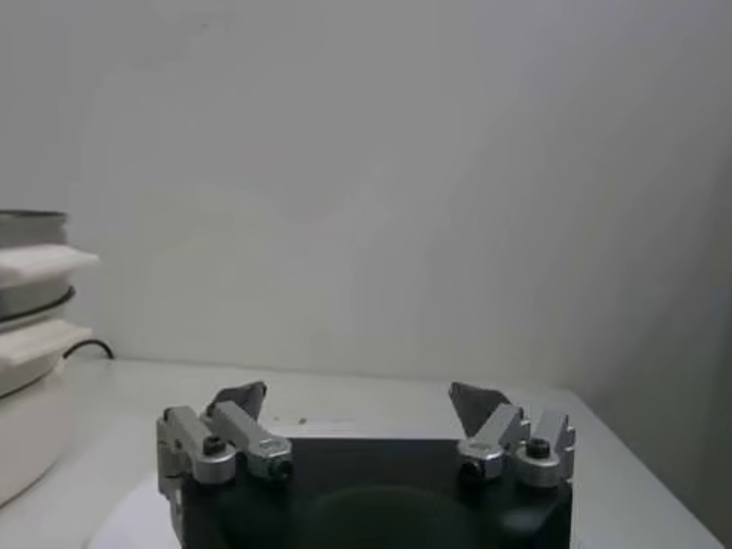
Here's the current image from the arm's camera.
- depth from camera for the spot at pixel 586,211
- roughly 62.7 cm
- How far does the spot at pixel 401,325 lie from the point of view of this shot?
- roughly 66.1 cm
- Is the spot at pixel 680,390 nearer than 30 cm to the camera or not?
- no
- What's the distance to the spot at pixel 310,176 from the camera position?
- roughly 63.8 cm
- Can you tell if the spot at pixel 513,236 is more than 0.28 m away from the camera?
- yes
